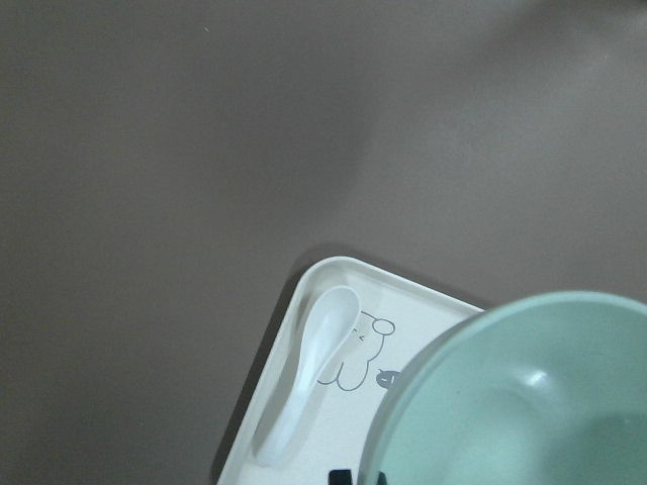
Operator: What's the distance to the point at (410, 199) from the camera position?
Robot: Close to 14.8 inches.
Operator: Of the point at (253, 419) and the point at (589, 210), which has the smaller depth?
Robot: The point at (253, 419).
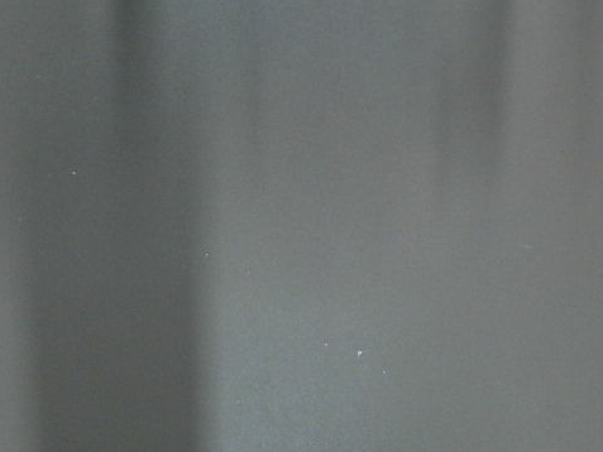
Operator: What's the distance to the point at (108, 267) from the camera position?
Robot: Close to 12.7 inches.
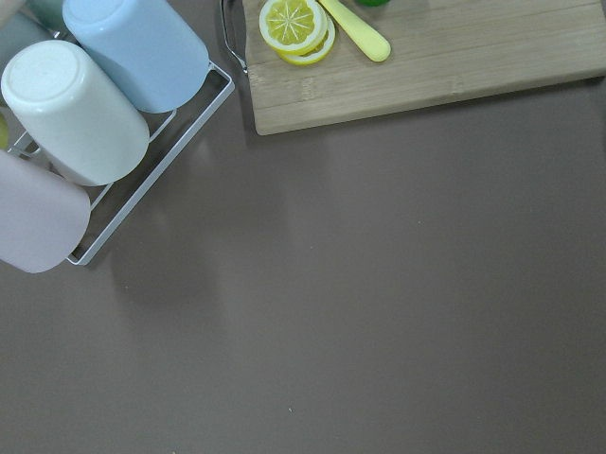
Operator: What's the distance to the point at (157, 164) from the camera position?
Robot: Close to 16.7 inches.
